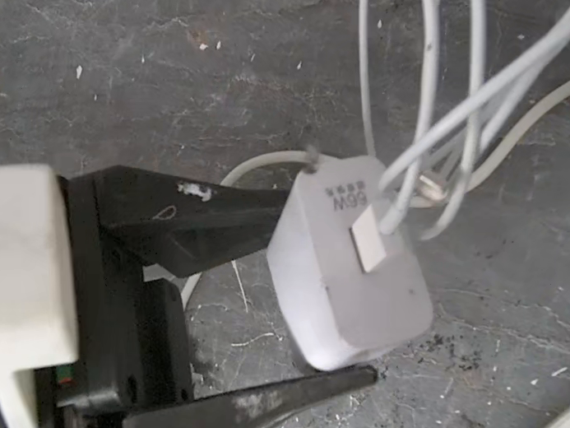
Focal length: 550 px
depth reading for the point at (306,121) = 381 mm
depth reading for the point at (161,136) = 436 mm
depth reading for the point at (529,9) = 334 mm
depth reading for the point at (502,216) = 311 mm
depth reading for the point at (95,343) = 161 mm
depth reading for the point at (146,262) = 199 mm
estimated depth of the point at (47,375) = 161 mm
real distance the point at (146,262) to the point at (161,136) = 252 mm
